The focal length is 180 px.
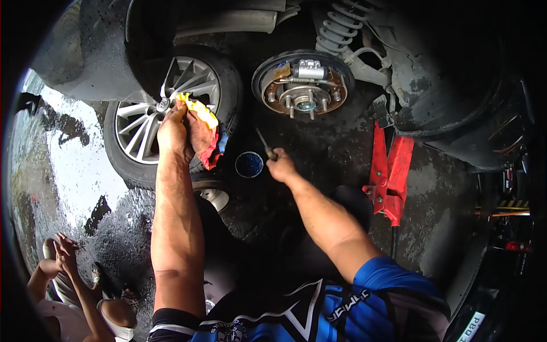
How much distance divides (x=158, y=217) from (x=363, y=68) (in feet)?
2.50

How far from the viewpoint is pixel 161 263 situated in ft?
0.75

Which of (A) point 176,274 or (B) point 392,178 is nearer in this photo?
(A) point 176,274

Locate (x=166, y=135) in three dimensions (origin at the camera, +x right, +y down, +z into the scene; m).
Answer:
(-0.193, -0.079, 0.265)

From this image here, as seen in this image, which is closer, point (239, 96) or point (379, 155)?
point (239, 96)

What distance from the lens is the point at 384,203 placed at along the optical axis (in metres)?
0.68

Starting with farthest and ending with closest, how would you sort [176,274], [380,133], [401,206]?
1. [380,133]
2. [401,206]
3. [176,274]

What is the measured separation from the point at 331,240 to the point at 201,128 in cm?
34.6

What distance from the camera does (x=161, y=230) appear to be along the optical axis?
0.24m

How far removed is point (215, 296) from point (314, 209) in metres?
0.33

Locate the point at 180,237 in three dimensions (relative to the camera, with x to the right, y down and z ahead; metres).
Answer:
(-0.160, 0.098, 0.255)

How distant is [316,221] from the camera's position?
375 mm

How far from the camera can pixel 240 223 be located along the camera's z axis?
2.362 ft

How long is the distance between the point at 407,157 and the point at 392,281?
2.523 ft

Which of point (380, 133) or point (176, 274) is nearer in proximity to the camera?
point (176, 274)

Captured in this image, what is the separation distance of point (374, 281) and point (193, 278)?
0.30 metres

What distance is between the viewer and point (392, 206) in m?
0.67

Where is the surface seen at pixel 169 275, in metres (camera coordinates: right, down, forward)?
(-0.175, 0.162, 0.221)

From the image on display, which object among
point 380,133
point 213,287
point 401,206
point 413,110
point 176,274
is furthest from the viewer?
point 380,133

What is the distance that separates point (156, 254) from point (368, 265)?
1.178 ft

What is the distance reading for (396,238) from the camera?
627 millimetres

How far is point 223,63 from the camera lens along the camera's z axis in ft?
1.69

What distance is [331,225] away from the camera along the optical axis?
0.35 metres
